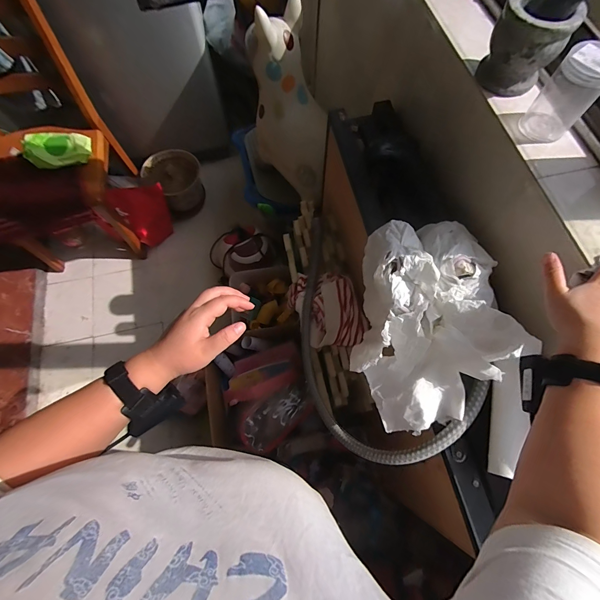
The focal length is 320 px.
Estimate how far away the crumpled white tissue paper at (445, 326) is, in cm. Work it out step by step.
Opposite edges: (446, 221), (445, 423)
Physical span ~ 33.5 cm
Apparent span = sqrt((446 - 445)**2 + (423 - 221)**2) = 202 px
Distance from the camera = focal length * physical span / apparent span = 320 * 33.5 / 202 = 53.1 cm
